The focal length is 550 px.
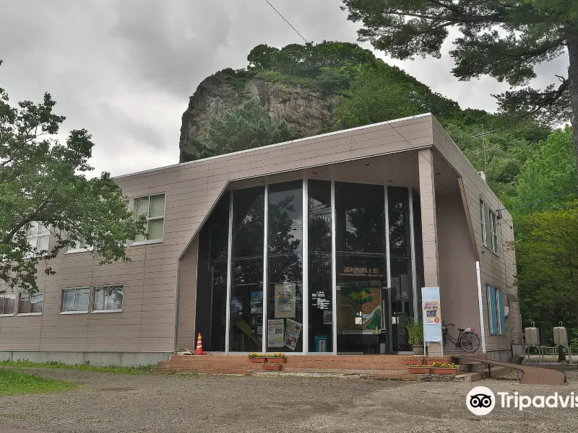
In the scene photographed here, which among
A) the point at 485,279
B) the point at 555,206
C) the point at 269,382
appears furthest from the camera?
the point at 555,206

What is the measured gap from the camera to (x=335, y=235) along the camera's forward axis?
590 inches

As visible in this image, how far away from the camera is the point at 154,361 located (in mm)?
15913

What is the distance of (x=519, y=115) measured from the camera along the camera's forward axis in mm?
15448

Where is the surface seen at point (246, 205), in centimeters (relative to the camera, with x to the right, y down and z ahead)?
(-126, -33, 1638)

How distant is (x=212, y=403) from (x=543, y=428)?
177 inches

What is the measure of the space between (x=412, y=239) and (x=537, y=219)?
5.55m

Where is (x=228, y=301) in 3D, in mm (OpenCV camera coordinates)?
(-1739, 2451, 15872)

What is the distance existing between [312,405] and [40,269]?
14748 millimetres

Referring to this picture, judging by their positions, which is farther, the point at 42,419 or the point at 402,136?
the point at 402,136

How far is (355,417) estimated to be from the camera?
6.56m

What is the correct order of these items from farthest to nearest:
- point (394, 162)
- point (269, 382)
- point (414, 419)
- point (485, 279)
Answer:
point (485, 279)
point (394, 162)
point (269, 382)
point (414, 419)

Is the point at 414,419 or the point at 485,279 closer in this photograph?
the point at 414,419

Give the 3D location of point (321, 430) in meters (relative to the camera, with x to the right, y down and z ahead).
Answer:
(0.34, 2.24, 5.72)

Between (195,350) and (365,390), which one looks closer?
(365,390)

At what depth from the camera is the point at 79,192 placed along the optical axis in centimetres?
1332

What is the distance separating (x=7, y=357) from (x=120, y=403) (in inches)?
527

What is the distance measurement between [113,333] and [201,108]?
1624 inches

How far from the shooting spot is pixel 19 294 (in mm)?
19682

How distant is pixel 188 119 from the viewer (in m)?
55.2

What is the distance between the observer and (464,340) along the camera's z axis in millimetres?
15304

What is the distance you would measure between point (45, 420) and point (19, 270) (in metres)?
9.45

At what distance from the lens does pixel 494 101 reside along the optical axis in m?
15.5
